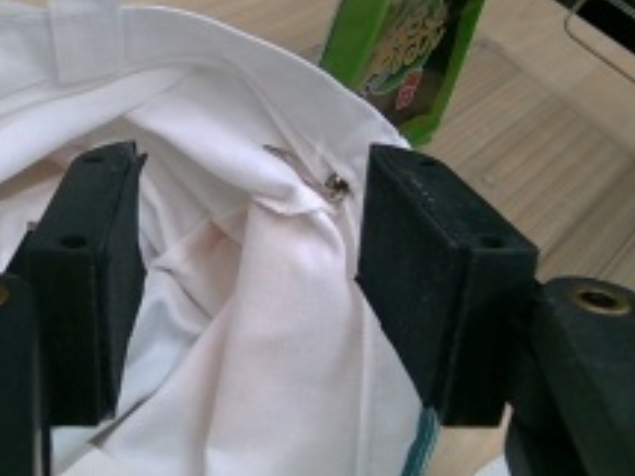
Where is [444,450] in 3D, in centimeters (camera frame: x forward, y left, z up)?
(27.3, -4.9, -8.5)

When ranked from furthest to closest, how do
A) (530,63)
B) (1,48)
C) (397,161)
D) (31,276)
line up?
(530,63)
(1,48)
(397,161)
(31,276)

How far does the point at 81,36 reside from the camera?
0.653ft

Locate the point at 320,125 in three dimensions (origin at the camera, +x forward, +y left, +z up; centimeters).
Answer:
(22.7, 0.0, 4.0)

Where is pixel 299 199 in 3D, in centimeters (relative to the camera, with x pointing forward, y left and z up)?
(22.2, 0.7, 1.3)

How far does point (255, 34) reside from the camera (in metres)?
0.385

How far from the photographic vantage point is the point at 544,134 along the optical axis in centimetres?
42.5

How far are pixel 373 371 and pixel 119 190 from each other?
0.127 m

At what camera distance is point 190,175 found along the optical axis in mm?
251

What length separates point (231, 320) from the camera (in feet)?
0.730

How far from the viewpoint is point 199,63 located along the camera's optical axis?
225 mm

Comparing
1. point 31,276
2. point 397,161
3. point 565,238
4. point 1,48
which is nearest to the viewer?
point 31,276

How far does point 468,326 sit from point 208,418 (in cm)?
15.2

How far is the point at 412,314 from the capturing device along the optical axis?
96mm

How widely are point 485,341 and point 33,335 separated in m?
0.056

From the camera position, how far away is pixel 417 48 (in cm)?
29.6

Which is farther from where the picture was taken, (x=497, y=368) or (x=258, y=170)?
(x=258, y=170)

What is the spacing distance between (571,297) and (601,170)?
0.374 metres

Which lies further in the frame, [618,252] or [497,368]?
[618,252]

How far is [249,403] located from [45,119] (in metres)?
0.120

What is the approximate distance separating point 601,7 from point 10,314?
480 millimetres

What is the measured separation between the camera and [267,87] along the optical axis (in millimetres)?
227
